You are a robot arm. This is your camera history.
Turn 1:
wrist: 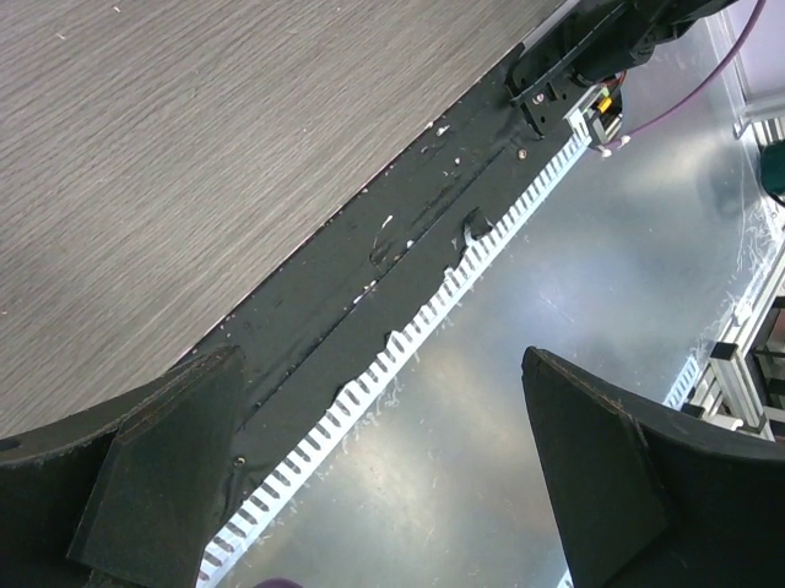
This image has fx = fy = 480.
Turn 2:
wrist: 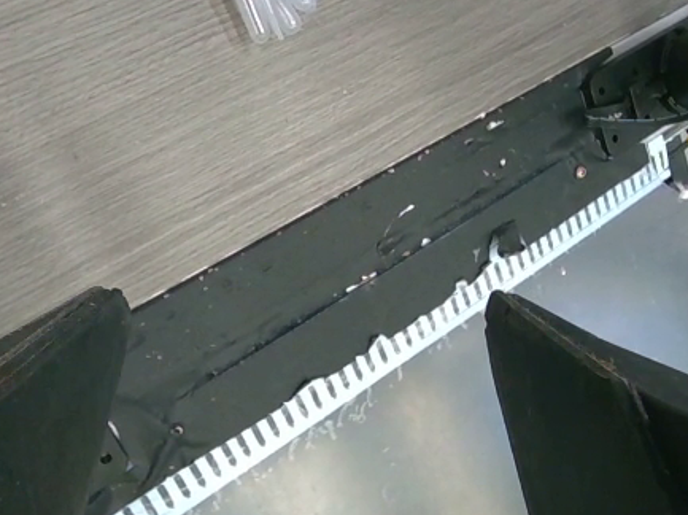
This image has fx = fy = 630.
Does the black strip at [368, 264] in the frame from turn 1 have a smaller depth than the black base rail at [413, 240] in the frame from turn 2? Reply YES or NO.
YES.
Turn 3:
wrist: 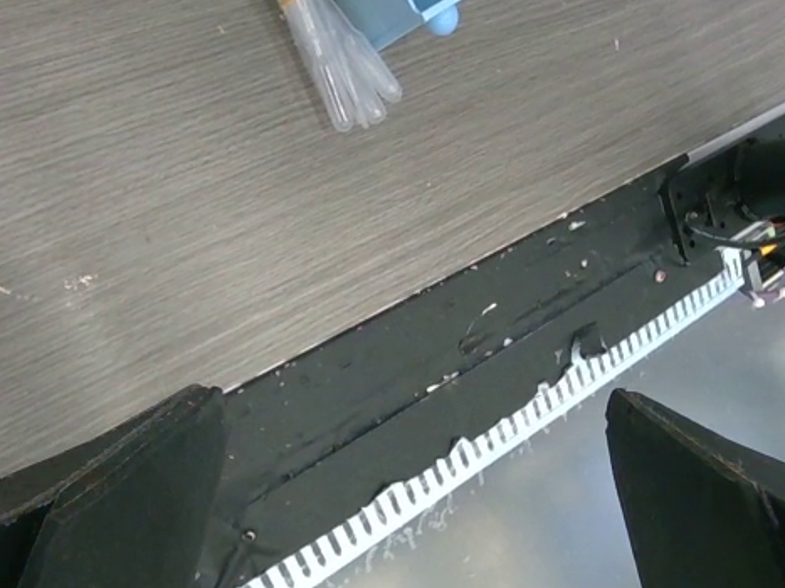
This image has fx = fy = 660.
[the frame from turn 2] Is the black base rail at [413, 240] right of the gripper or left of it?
right
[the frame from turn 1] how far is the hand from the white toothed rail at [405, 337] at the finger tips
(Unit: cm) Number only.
24.3
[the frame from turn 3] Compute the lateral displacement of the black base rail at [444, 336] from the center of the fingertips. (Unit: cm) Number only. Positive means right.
1.4
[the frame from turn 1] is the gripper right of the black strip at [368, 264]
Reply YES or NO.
YES.
